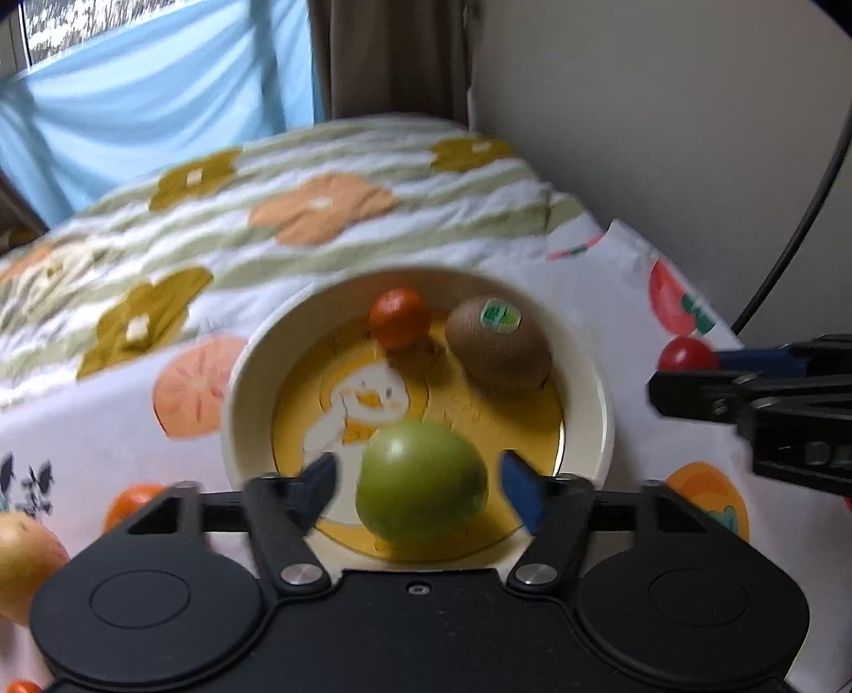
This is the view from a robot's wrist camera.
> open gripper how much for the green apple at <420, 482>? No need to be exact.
2 inches.
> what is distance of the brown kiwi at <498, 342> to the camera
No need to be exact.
8 inches.
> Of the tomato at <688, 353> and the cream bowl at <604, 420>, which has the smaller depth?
The tomato.
